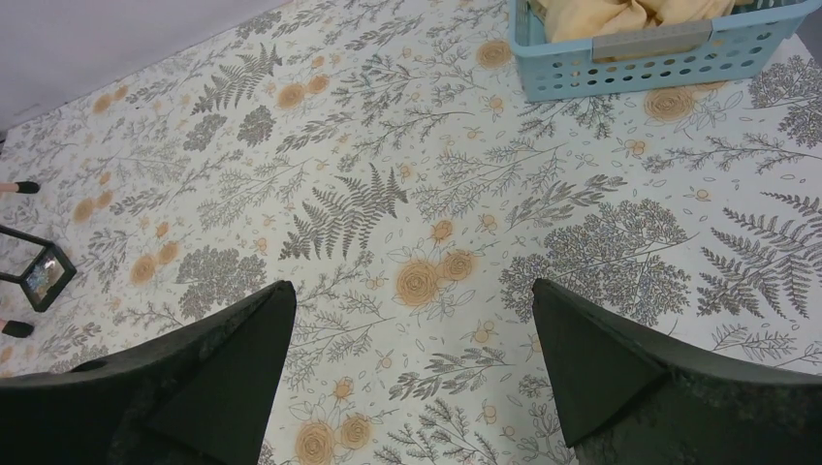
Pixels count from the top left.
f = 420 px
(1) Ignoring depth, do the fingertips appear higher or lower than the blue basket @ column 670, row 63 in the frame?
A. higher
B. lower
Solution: B
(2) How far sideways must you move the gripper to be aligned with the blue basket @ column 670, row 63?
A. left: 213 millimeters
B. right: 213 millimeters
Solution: B
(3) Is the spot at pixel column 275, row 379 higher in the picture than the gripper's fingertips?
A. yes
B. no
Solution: B
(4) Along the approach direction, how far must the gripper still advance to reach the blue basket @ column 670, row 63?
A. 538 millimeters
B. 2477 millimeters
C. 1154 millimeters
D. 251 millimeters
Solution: D
